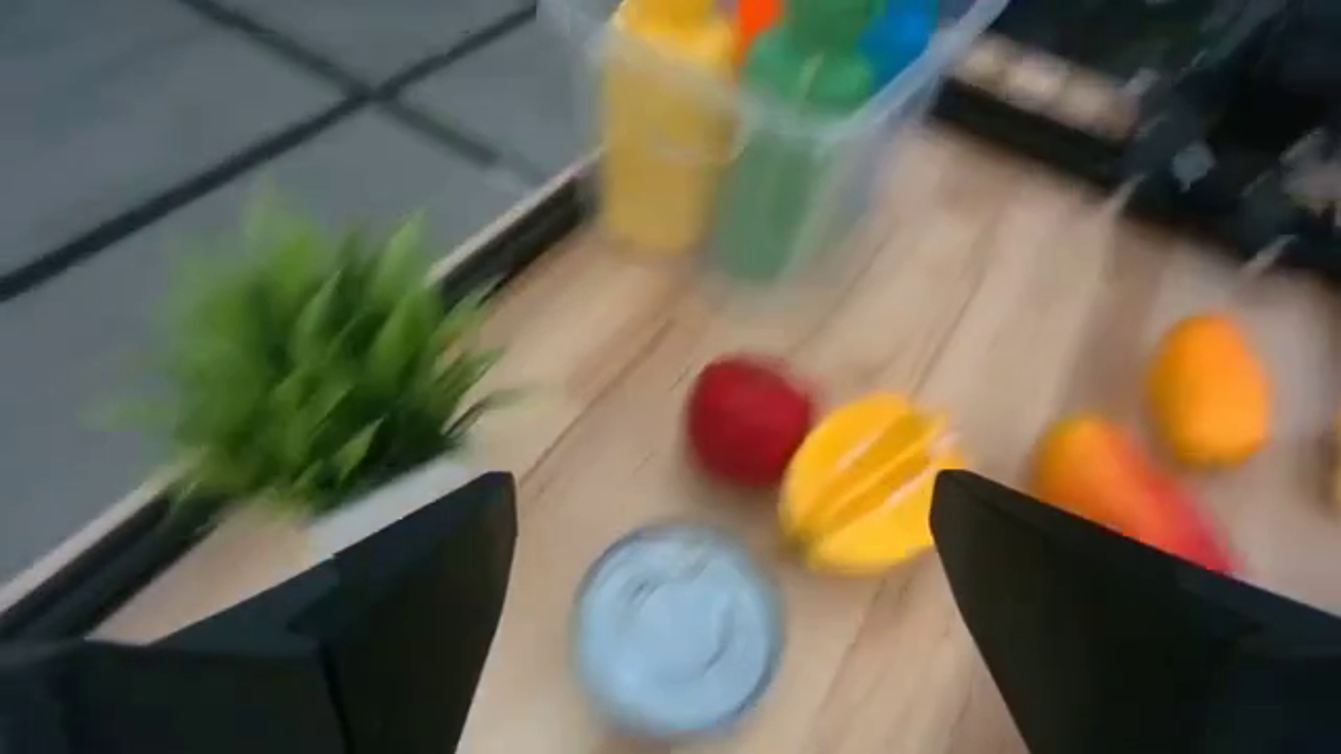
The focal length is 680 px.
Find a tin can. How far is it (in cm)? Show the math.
Position in the image: (677, 614)
Edge pixels: (575, 631), (782, 631)
Size in the image = 782 − 575 = 207 px
Physical size ≈ 8.4 cm
Distance from the camera = focal length × physical size / size in the image = 680 × 8.4 / 207 = 27.6 cm
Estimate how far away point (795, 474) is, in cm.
30.7
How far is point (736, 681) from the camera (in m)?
0.263
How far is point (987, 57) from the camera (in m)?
0.653
